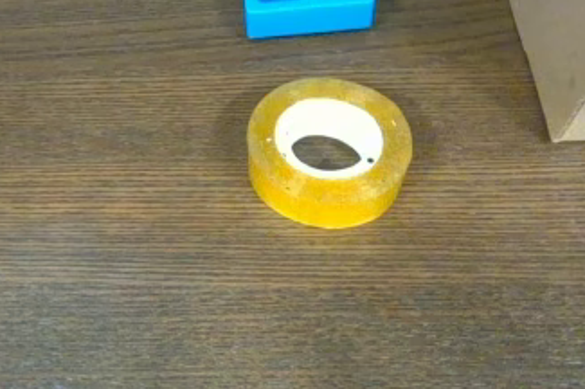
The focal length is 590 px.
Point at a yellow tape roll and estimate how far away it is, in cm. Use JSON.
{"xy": [333, 108], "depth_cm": 21.2}
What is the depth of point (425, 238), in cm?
20.2
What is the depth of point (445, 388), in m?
0.18
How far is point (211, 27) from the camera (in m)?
0.26
